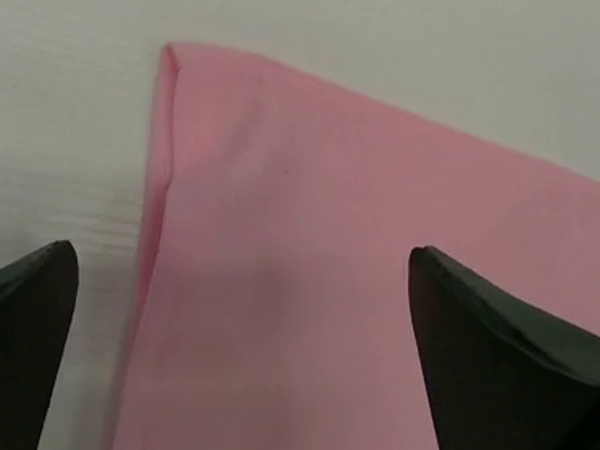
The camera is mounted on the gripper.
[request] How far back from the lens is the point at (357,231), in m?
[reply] 0.236 m.
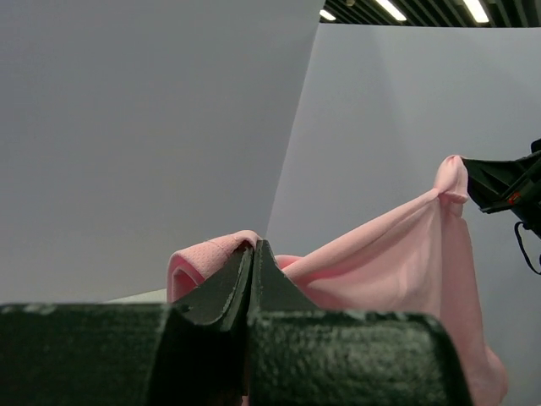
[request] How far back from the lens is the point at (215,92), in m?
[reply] 0.894 m.
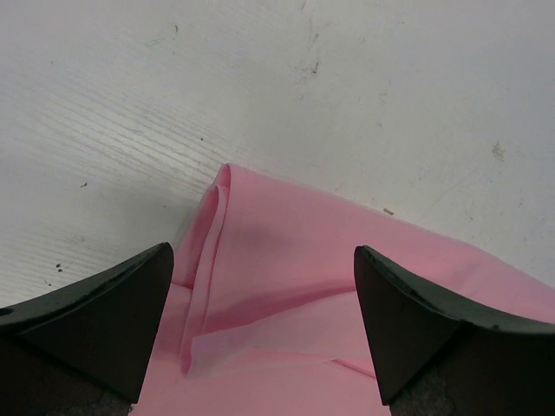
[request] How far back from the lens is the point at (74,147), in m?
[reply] 0.196 m.
